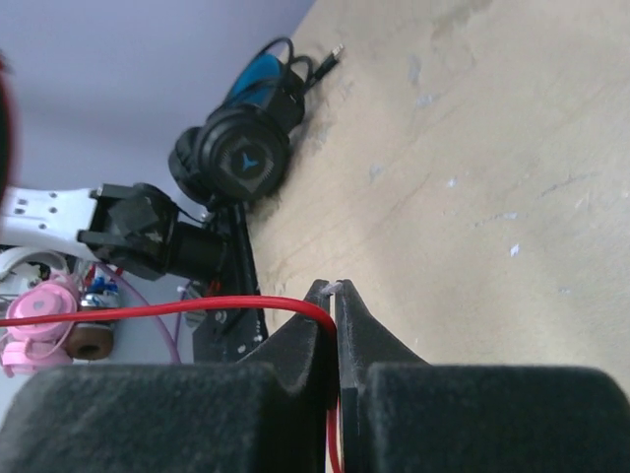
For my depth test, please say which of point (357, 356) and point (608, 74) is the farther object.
point (608, 74)
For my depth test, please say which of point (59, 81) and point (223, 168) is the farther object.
point (59, 81)
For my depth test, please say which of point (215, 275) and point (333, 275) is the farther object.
point (215, 275)
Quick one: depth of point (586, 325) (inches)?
7.7
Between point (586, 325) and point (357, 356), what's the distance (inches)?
6.7
